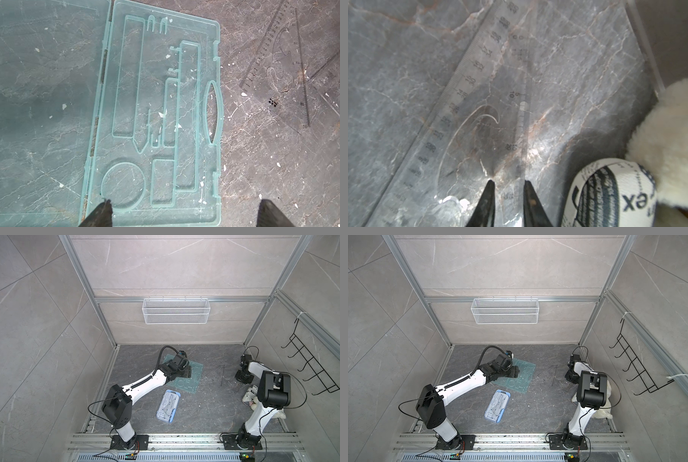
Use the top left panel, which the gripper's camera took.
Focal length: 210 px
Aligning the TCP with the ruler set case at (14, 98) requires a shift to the left.
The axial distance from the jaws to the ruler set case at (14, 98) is 5.5 in.
